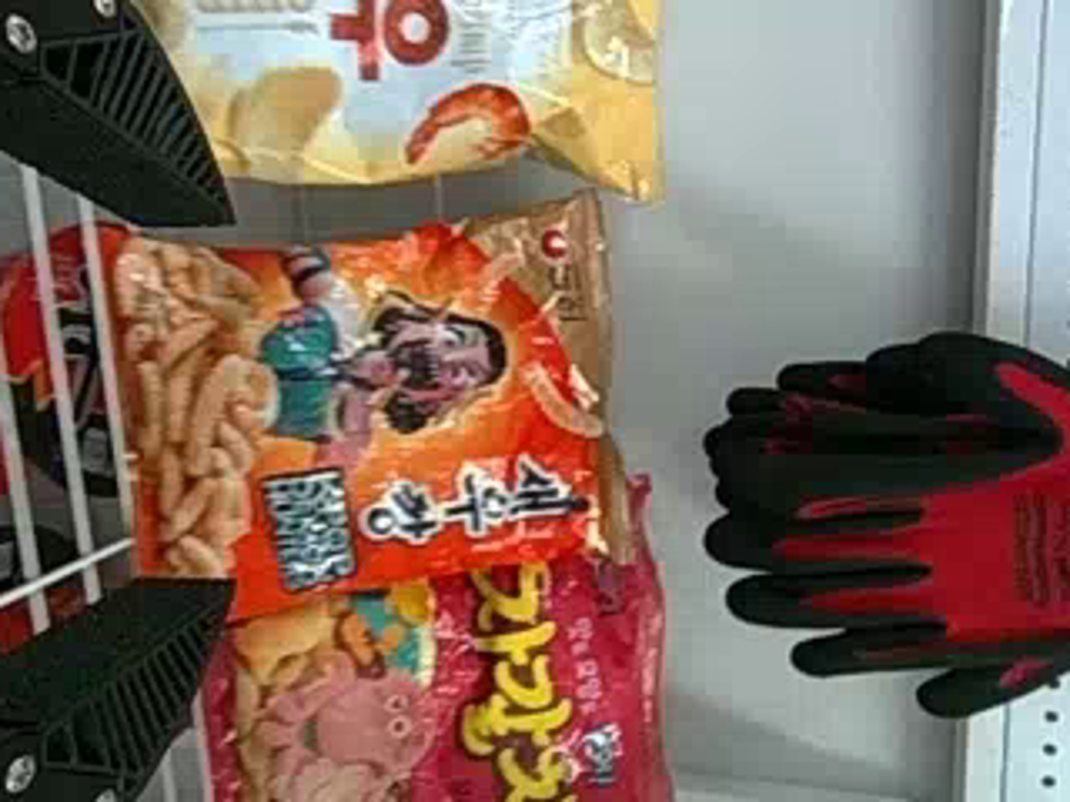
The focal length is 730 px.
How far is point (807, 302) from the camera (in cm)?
34.8
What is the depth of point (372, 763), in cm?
33.4
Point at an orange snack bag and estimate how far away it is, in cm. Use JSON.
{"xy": [362, 379], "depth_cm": 30.0}
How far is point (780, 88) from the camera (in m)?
0.336
